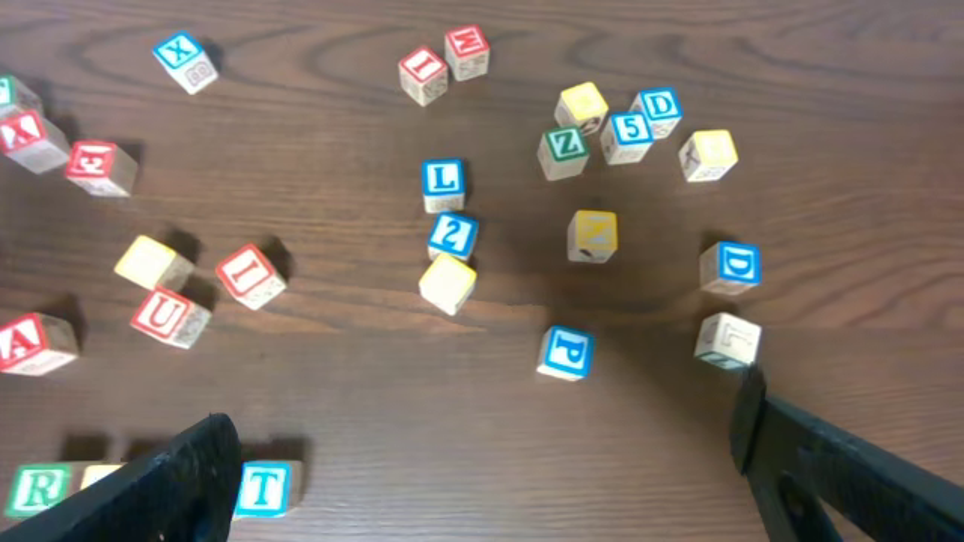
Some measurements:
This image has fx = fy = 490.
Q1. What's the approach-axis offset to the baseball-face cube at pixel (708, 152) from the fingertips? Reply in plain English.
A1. 32.5 centimetres forward.

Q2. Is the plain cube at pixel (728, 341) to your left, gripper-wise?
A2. Nope.

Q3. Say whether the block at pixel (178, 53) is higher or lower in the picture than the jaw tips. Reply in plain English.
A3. In the picture, the block at pixel (178, 53) appears higher than the jaw tips.

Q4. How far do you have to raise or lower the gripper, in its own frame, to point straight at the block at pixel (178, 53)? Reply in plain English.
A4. Move 6.7 centimetres up.

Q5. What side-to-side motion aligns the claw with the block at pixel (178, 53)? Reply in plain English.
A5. 24.6 centimetres left or so.

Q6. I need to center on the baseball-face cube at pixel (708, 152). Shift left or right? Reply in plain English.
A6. Easy: right.

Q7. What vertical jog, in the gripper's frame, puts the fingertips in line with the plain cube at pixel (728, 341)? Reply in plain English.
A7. The gripper should go 11.6 centimetres down.

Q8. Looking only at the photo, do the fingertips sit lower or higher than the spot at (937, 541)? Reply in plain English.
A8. In the photo, the fingertips appear higher than the spot at (937, 541).

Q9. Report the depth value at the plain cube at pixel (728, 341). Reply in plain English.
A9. Roughly 34.1 centimetres.

